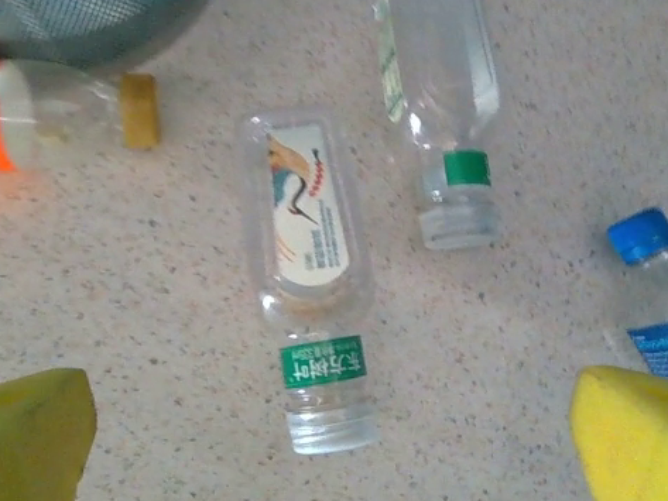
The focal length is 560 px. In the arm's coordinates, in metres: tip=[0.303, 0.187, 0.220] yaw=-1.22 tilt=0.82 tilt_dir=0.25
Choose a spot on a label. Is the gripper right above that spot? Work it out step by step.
Label: pixel (325, 361)
Where the gripper would land: (292, 396)
Gap right in the image ≈ 0.015 m
Gap up in the image ≈ 0.015 m
Image right, in the arm's axes = (cos(yaw), sin(yaw)) = (cos(-1.22), sin(-1.22)) = (0.344, -0.939)
Image up, in the arm's axes = (-sin(yaw), cos(yaw)) = (0.939, 0.344)
Move = gap right × image right + gap up × image up = 0.015 × (0.344, -0.939) + 0.015 × (0.939, 0.344) = (0.019, -0.009) m
Goal = tip + move = (0.303, 0.187) + (0.019, -0.009) = (0.322, 0.178) m
Length of the move = √(0.019² + (-0.009)²) = 0.021 m
Lined up (within 0.02 m)? 0.021 ≥ 0.02, so no
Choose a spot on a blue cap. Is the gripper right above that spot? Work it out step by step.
Blue cap: pixel (641, 234)
Where the gripper would land: (292, 396)
Gap right in the image ≈ 0.185 m
Gap up in the image ≈ 0.078 m
Image right, in the arm's axes = (cos(yaw), sin(yaw)) = (cos(-1.22), sin(-1.22)) = (0.344, -0.939)
Image up, in the arm's axes = (-sin(yaw), cos(yaw)) = (0.939, 0.344)
Move = gap right × image right + gap up × image up = 0.185 × (0.344, -0.939) + 0.078 × (0.939, 0.344) = (0.137, -0.147) m
Goal = tip + move = (0.303, 0.187) + (0.137, -0.147) = (0.440, 0.040) m
Length of the move = √(0.137² + (-0.147)²) = 0.201 m
Lined up (within 0.02 m)? 0.201 ≥ 0.02, so no
